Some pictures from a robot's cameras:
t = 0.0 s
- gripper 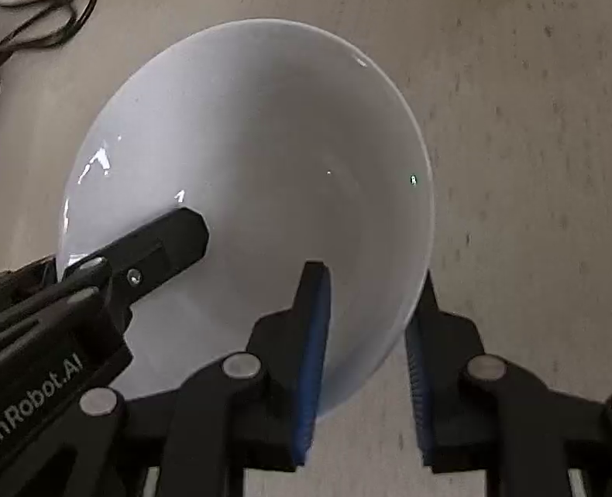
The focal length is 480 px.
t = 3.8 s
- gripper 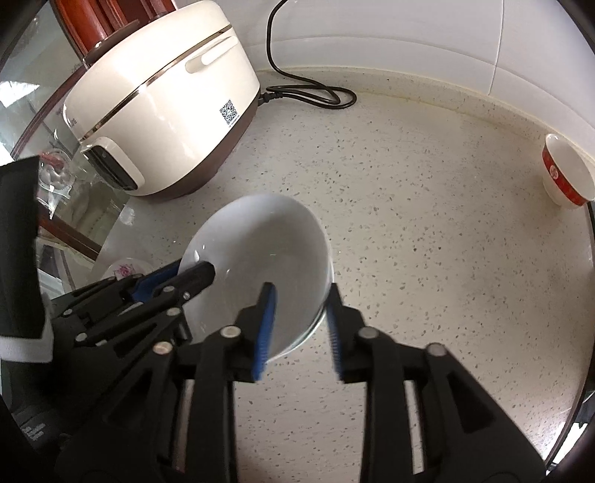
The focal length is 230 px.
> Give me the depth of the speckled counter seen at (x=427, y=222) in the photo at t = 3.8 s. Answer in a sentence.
It's about 170 millimeters away.
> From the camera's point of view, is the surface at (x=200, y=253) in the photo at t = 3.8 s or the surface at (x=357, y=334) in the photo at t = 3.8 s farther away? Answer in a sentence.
That's the surface at (x=200, y=253) in the photo at t = 3.8 s.
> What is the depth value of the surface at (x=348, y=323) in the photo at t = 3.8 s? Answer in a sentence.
I'd estimate 87 millimeters.
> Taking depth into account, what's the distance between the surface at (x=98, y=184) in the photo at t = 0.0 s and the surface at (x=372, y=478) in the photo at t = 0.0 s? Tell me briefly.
Approximately 125 millimeters.
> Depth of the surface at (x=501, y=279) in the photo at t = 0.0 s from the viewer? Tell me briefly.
Estimated at 125 millimeters.
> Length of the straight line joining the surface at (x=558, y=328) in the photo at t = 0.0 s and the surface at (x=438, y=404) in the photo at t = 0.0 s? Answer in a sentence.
They're about 58 millimeters apart.
